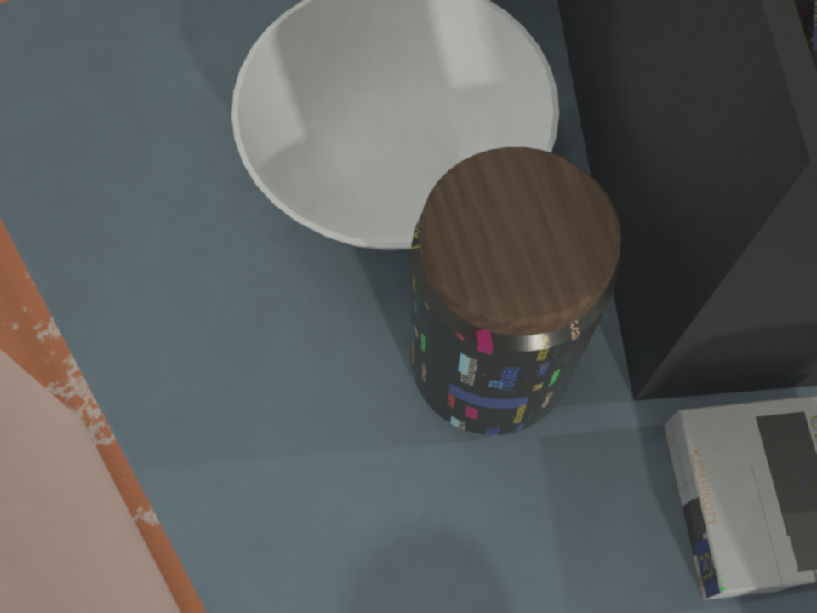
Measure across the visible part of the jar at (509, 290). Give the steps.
Real size: about 7.7 cm
Opposite edges: (411, 290), (614, 290)
Size in pixels = 614 - 411 = 203 px
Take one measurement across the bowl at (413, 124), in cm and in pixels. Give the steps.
Real size: about 16.5 cm
Opposite edges: (233, 124), (557, 124)
Size in pixels = 557 - 233 = 324 px
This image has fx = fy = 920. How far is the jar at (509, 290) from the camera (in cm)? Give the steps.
Distance = focal length * real size / size in pixels = 920 * 7.7 / 203 = 34.9 cm
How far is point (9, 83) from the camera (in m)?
0.54
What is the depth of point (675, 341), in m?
0.39
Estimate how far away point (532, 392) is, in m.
0.39
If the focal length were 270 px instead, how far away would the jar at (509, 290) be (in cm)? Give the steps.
Distance = focal length * real size / size in pixels = 270 * 7.7 / 203 = 10.2 cm
